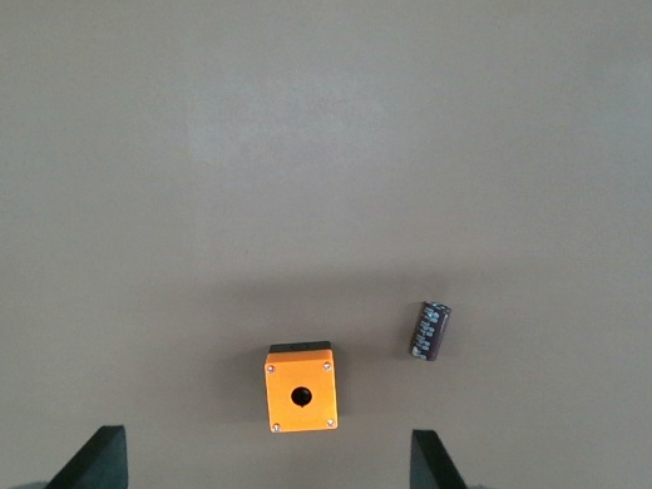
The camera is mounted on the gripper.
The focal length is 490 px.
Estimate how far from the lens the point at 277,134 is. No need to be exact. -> 53 cm.
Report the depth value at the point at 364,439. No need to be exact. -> 58 cm.
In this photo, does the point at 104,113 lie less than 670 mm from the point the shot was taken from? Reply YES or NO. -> YES.
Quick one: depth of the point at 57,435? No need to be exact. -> 57 cm.
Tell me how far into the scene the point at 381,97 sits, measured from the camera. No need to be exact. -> 53 cm.
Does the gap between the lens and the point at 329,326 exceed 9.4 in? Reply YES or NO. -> YES.
